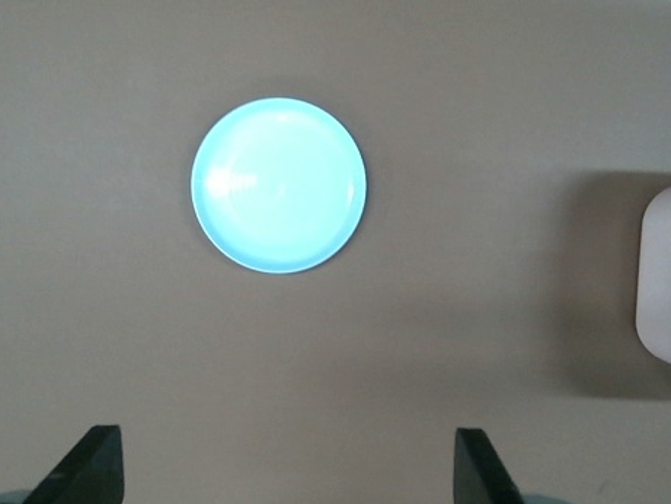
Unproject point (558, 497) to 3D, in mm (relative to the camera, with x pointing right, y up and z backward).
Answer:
(256, -282, -652)

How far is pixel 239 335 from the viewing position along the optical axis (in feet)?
2.040

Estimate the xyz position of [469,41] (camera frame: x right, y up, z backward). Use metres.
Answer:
(0.148, 0.232, -0.622)

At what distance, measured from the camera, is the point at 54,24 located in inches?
23.45

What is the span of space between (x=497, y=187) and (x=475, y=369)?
0.206 meters

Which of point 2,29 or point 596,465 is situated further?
point 596,465

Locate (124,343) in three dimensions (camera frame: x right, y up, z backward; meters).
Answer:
(-0.232, -0.100, -0.615)

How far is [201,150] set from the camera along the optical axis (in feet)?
1.949

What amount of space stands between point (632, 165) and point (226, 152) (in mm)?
454

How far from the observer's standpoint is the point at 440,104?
24.54 inches

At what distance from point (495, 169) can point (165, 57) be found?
383 millimetres

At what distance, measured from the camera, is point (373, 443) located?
0.636m

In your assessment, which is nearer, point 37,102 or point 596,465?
point 37,102

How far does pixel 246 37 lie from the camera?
0.608 meters

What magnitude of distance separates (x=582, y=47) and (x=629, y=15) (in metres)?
0.064

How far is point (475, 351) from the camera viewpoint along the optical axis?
2.094 feet

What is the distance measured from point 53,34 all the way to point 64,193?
0.171 m

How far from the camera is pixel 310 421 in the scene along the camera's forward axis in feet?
2.069

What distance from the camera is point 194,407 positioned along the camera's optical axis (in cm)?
62.2

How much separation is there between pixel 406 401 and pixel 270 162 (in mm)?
305
